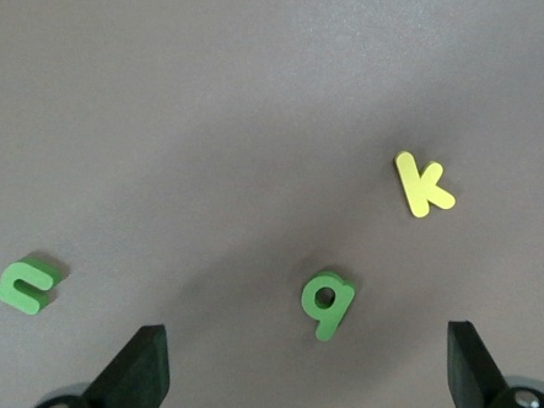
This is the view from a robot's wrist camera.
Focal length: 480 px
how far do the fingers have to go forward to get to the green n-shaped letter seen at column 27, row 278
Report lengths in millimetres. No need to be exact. About 72mm.
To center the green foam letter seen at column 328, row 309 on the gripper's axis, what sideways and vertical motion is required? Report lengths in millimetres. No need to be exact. It's 6mm right and 25mm down.
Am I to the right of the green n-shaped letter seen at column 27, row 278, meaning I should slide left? Yes
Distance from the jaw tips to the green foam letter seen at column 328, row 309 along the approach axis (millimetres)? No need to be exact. 73mm more.
